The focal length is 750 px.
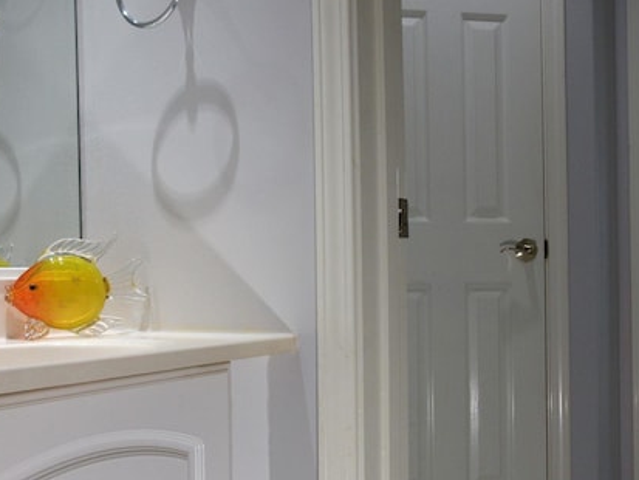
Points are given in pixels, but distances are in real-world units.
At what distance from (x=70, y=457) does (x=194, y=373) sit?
0.21 m

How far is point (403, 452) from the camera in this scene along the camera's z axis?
3.61ft

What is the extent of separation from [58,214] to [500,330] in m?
1.33

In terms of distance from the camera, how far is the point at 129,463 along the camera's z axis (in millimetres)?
906

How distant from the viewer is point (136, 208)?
130cm

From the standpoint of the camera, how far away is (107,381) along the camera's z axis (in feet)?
2.90

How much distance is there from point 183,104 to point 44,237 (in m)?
0.39

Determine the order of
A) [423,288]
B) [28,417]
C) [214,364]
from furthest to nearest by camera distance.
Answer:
[423,288], [214,364], [28,417]

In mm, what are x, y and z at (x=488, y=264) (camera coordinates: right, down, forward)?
(499, 72, 2204)

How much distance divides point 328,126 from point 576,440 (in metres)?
1.56

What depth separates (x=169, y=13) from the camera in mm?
1238

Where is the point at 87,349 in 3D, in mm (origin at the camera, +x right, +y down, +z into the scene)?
(-321, 151, 1028)

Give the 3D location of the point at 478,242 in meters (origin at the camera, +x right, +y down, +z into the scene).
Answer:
(0.47, 0.01, 2.21)

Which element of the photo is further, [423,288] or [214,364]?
[423,288]

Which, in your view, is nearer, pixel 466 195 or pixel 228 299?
pixel 228 299

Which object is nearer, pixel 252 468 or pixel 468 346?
pixel 252 468

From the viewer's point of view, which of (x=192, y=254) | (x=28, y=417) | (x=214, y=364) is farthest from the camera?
(x=192, y=254)

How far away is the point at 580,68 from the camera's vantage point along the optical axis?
2273 millimetres

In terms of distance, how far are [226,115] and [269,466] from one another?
21.4 inches

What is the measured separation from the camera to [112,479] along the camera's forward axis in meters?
0.88

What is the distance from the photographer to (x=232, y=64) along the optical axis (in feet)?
3.87

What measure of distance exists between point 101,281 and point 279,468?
1.41 ft

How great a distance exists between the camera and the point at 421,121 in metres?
2.20
